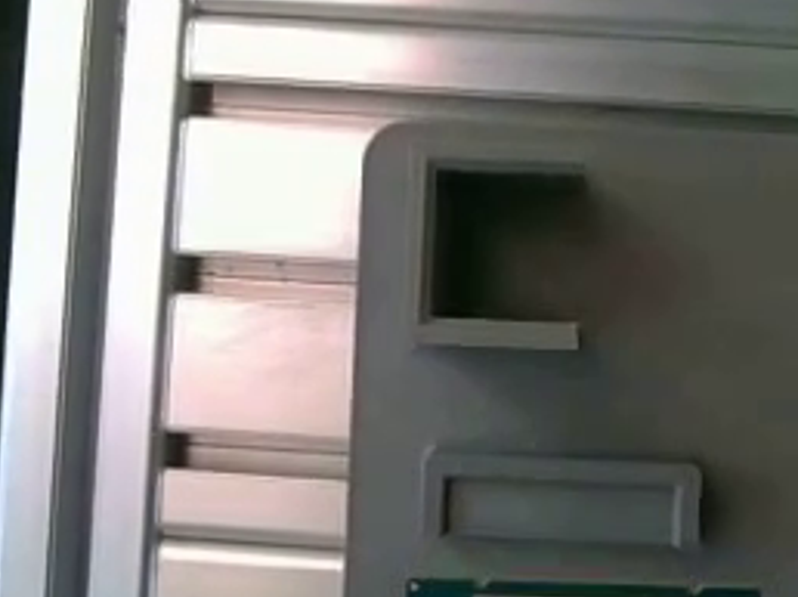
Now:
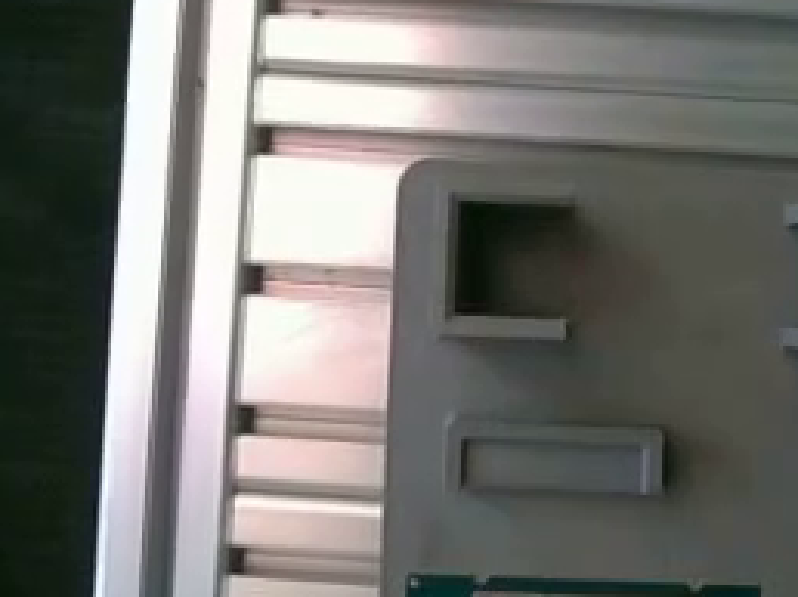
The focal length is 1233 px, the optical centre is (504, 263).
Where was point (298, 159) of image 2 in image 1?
[240, 122]
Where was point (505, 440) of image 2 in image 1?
[499, 479]
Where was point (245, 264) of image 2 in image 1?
[175, 254]
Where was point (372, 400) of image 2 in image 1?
[333, 425]
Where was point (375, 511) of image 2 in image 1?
[335, 565]
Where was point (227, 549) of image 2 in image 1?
out of view
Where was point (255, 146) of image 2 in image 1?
[187, 107]
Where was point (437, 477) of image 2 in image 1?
[413, 521]
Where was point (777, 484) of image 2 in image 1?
out of view
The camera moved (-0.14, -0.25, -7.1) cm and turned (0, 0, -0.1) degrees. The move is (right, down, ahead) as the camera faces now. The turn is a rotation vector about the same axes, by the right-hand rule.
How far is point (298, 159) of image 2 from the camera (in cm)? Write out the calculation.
Same point in image 1: (240, 122)
Lens distortion: small
Without the rotation = (240, 122) rotated by (0, 0, 0.1) degrees = (240, 122)
Shift in x = 240 − 298 = -58 px
Pixels from centre = 240 − 504 = -264 px
Depth = (focal length × move right − pixels from centre × move ahead) / shift = (1233 × (-0.14) − (-264) × (-7.1)) / (-58) = (-172.62 − 1874.4) / (-58) = -2047.02 / (-58) = 35.3 cm
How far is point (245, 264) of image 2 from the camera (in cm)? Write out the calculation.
Same point in image 1: (175, 254)
Lens distortion: small
Without the rotation = (175, 254) rotated by (0, 0, 0.1) degrees = (175, 253)
Shift in x = 175 − 245 = -70 px
Pixels from centre = 175 − 504 = -329 px
Depth = (focal length × move right − pixels from centre × move ahead) / shift = (1233 × (-0.14) − (-329) × (-7.1)) / (-70) = (-172.62 − 2335.9) / (-70) = -2508.52 / (-70) = 35.8 cm
